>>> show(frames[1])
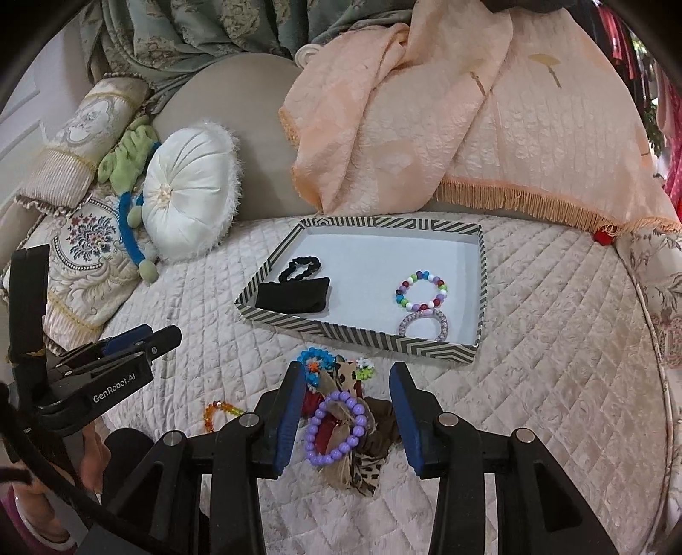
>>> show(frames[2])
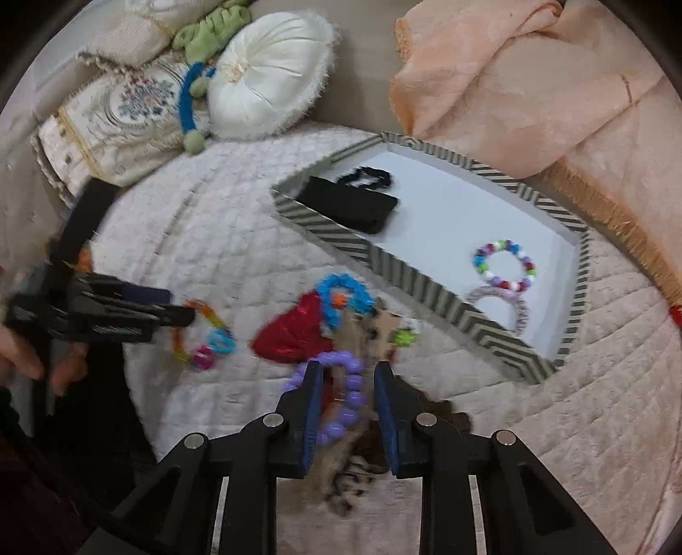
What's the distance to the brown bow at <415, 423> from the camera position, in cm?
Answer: 7.4 centimeters
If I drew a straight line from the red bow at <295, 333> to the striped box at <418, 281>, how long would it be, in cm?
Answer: 9.9 centimeters
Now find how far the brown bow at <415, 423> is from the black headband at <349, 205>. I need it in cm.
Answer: 22.5 centimeters
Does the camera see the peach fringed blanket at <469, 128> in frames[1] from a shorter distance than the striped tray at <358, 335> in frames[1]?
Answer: no
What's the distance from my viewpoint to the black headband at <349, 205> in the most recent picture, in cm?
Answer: 25.2 centimeters
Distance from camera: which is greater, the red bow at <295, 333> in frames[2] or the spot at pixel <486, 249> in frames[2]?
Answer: the spot at pixel <486, 249> in frames[2]
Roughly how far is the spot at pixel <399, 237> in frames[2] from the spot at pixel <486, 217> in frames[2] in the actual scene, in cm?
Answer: 11.8 centimeters
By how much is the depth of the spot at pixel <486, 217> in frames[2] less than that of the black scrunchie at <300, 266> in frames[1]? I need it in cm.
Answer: 17.4 centimeters
